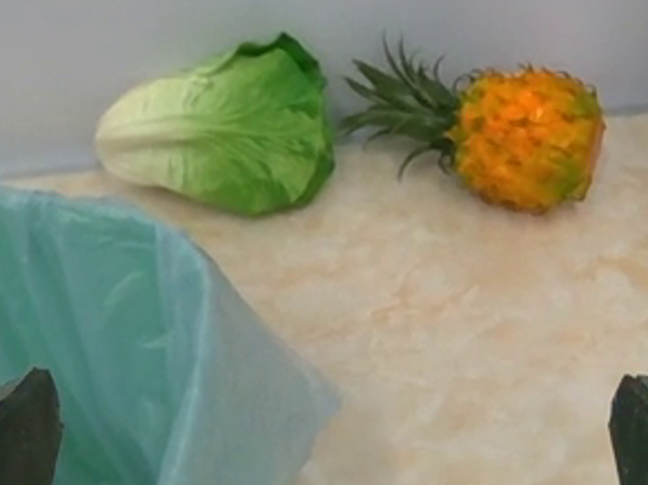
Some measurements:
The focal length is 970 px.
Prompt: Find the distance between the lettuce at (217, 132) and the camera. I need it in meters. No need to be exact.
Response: The lettuce at (217, 132) sits 0.69 meters from the camera.

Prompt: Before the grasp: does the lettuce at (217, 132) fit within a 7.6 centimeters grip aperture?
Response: No.

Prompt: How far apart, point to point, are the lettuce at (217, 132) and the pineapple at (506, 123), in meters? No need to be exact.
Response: The actual distance between the lettuce at (217, 132) and the pineapple at (506, 123) is close to 0.21 meters.

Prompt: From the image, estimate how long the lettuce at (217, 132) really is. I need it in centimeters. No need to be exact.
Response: Judging from the image, the lettuce at (217, 132) is about 17 centimeters long.

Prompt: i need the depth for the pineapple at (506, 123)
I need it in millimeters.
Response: The pineapple at (506, 123) has a depth from the camera of 659 millimeters.

